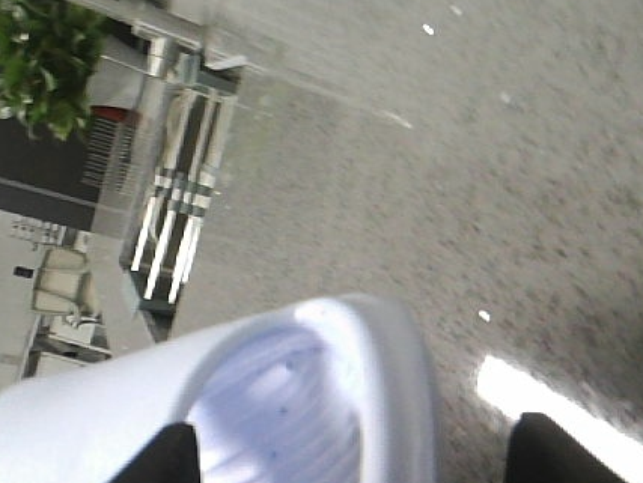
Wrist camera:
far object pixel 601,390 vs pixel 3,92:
pixel 3,92
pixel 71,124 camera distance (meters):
1.55
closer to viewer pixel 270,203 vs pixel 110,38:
pixel 270,203
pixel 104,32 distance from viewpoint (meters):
1.47
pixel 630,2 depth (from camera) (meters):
0.26
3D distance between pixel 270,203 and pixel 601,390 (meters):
0.40
